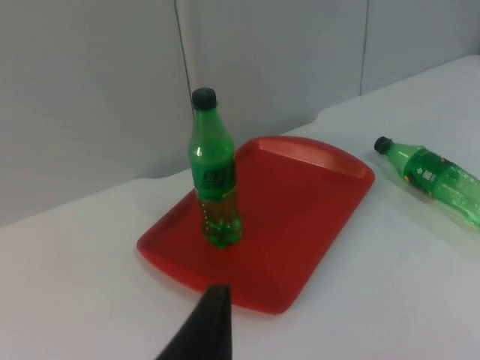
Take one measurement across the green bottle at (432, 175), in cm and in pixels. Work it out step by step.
Real span: about 6.1 cm
Edges: (422, 191), (444, 158)
Apparent span = sqrt((444 - 422)^2 + (191 - 158)^2) = 40 px
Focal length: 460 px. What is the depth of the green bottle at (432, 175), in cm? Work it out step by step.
Depth = focal length * real span / apparent span = 460 * 6.1 / 40 = 70.2 cm
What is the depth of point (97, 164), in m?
0.790
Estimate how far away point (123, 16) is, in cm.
68.4
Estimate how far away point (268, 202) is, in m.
0.761
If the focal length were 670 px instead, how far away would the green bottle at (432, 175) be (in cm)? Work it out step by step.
Depth = focal length * real span / apparent span = 670 * 6.1 / 40 = 102.2 cm
